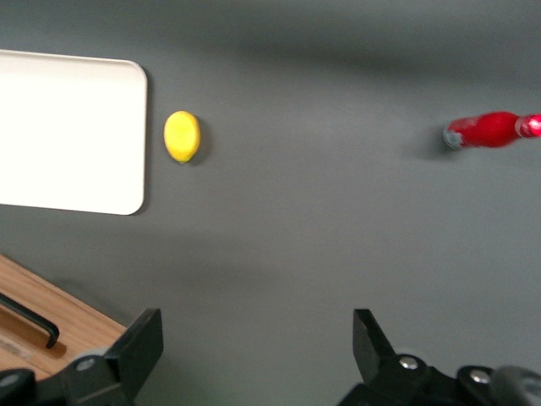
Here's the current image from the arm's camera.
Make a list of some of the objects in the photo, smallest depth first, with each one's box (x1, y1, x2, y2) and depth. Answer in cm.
1. red bottle: [444, 112, 541, 149], 44.6 cm
2. yellow lemon: [164, 111, 200, 163], 54.3 cm
3. white tray: [0, 50, 147, 215], 58.2 cm

